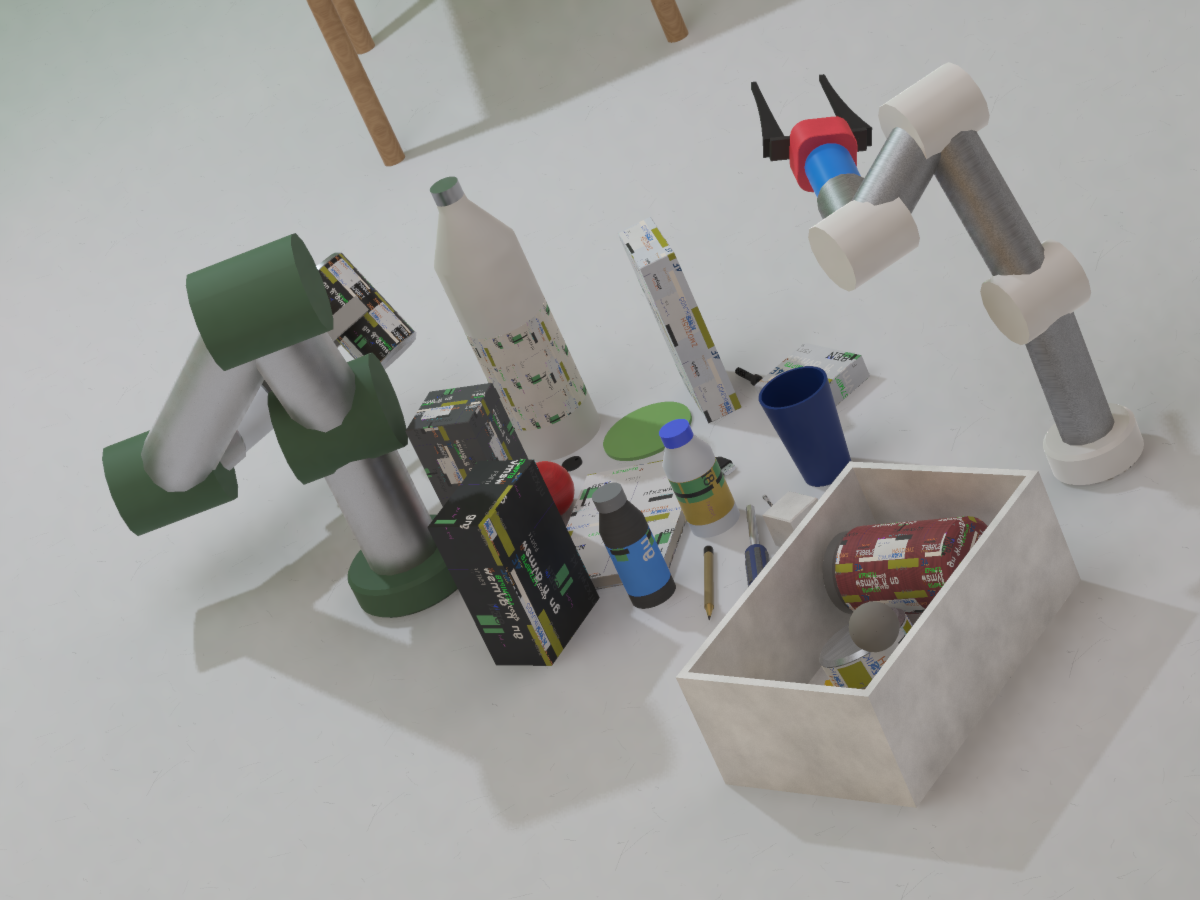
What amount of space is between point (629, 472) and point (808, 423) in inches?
9.77

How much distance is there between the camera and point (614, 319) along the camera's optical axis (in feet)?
12.692

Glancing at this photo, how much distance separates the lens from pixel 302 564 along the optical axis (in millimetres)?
3688

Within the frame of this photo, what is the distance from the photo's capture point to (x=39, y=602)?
383.7 centimetres

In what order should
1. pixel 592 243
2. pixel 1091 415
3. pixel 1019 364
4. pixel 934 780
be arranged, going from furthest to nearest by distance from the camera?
1. pixel 592 243
2. pixel 1019 364
3. pixel 1091 415
4. pixel 934 780

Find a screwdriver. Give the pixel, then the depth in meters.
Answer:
(755, 549), 3.338 meters

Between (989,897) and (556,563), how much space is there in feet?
2.225

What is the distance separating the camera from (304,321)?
3.291 metres

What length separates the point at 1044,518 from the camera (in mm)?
3092

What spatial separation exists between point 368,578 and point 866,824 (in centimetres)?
74.9

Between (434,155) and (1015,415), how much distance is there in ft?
3.959

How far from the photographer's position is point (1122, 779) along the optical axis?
2.890m

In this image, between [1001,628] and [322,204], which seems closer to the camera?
[1001,628]

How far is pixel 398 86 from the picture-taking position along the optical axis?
181.82 inches

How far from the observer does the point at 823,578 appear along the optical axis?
10.345ft

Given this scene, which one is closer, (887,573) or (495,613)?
(887,573)

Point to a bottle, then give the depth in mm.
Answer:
(697,481), 3397 mm

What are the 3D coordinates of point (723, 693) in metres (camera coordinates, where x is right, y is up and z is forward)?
(0.103, -0.204, 3.010)

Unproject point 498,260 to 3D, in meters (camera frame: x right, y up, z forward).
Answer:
(-0.100, 0.187, 3.557)
